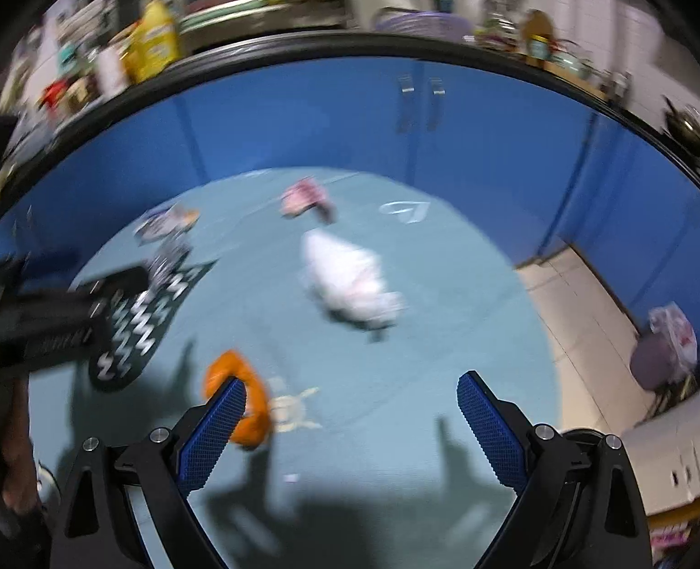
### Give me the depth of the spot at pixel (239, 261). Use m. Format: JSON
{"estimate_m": 0.245}

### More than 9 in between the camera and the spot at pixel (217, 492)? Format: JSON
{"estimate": false}

